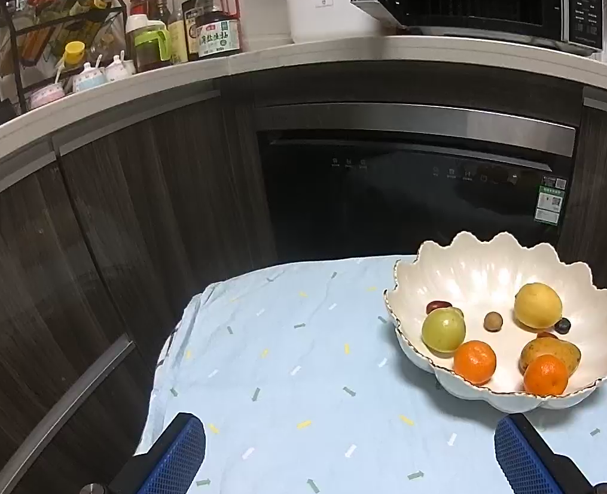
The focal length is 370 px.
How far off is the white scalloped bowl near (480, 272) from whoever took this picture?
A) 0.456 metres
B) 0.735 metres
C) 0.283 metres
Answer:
A
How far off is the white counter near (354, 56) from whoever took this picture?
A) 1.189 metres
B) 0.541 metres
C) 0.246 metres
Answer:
B
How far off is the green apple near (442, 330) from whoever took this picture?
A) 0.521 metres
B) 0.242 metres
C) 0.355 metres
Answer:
C
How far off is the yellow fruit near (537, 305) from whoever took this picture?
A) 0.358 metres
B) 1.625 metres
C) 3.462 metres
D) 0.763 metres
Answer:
A
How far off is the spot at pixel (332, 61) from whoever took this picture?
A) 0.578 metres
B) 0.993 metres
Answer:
A
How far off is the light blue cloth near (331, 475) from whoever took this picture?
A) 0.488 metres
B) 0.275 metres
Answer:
B
